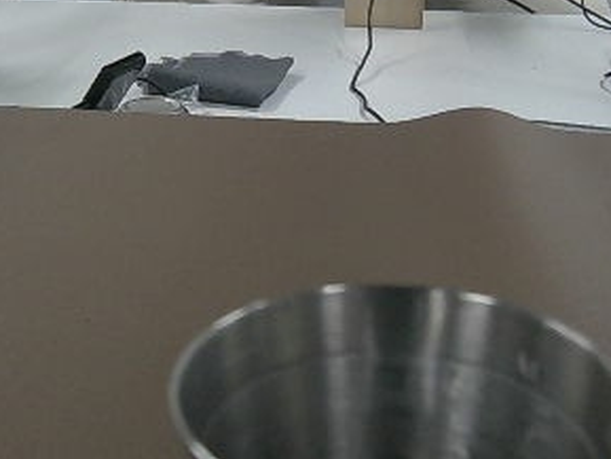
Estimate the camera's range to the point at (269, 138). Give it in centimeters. Approx. 54cm.
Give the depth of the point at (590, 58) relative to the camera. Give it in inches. Approx. 41in.
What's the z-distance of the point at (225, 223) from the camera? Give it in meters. Approx. 0.45m.
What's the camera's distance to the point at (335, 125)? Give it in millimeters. Approx. 563mm.
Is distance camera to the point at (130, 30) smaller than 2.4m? Yes.
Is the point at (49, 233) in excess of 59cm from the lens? No.
